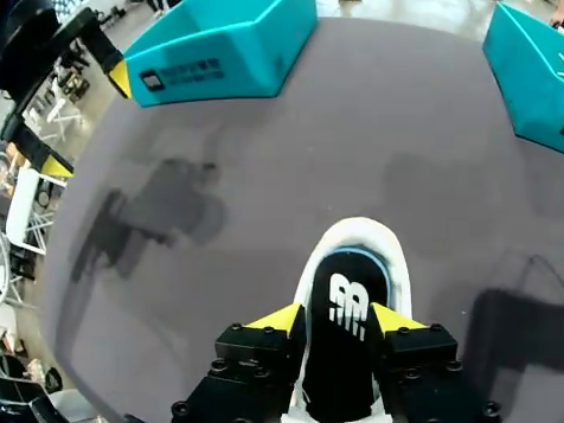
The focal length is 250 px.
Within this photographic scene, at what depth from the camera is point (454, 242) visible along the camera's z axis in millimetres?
233

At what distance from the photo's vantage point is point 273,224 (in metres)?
0.30

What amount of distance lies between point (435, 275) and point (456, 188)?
11.6 cm

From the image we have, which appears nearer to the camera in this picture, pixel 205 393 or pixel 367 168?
pixel 205 393

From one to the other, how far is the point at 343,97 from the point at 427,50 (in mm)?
244

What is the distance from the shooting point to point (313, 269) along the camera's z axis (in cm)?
17.5

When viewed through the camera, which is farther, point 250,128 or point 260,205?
point 250,128

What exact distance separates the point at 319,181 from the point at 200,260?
0.18 meters

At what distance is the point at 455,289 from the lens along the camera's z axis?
214 millimetres

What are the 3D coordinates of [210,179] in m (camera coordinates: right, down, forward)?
(-0.104, -0.045, 0.348)

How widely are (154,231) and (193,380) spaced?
214 millimetres

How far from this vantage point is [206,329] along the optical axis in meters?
0.27

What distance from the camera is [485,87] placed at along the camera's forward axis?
11.88 inches

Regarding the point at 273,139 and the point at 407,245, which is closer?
the point at 407,245

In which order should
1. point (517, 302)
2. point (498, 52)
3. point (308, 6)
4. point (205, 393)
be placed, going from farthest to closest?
point (308, 6) → point (498, 52) → point (517, 302) → point (205, 393)

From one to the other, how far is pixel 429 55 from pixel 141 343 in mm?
701

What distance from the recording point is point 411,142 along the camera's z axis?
0.29m

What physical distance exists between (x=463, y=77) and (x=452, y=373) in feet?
1.60

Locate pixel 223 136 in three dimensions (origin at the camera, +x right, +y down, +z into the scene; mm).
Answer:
(-96, -115, 375)

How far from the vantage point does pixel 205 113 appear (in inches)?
16.19

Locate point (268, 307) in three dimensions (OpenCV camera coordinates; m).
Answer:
(-0.018, 0.105, 0.262)

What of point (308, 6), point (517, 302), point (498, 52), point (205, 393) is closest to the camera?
point (205, 393)

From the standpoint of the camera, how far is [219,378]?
70mm
